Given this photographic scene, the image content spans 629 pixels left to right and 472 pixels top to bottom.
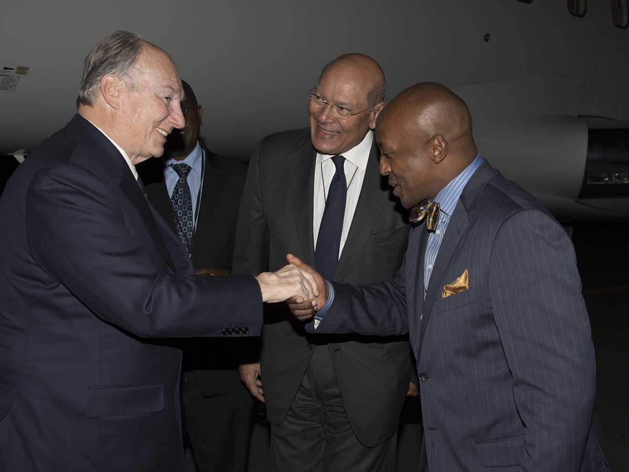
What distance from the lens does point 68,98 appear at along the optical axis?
3.31 meters

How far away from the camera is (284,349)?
2308 mm

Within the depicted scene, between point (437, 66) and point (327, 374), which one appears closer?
point (327, 374)

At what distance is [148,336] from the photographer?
4.91 feet

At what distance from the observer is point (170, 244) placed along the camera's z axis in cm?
176

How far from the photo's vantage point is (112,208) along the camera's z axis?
4.89 ft

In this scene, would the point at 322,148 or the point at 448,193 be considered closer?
the point at 448,193

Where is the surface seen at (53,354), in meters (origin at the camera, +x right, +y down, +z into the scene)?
(-0.67, 0.30, 1.48)

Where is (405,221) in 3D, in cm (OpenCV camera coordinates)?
(35, -5, 223)

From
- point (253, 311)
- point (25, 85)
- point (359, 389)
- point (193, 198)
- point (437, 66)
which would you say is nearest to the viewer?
point (253, 311)

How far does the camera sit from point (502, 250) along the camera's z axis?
141 centimetres

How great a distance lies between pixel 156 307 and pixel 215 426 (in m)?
1.35

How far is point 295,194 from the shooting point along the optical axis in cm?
229

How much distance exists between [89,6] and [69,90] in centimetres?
48

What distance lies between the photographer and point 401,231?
223 centimetres

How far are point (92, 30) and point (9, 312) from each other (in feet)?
7.10

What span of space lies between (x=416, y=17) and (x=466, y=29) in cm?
56

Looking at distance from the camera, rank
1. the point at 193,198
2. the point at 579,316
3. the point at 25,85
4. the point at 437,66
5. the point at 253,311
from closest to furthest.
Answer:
1. the point at 579,316
2. the point at 253,311
3. the point at 193,198
4. the point at 25,85
5. the point at 437,66

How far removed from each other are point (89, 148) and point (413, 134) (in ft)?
2.91

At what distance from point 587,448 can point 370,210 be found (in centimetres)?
106

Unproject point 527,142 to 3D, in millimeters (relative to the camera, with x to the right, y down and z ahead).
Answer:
(1869, -824, 5094)

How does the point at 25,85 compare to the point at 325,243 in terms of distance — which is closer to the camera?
the point at 325,243

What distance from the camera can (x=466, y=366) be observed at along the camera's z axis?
59.9 inches
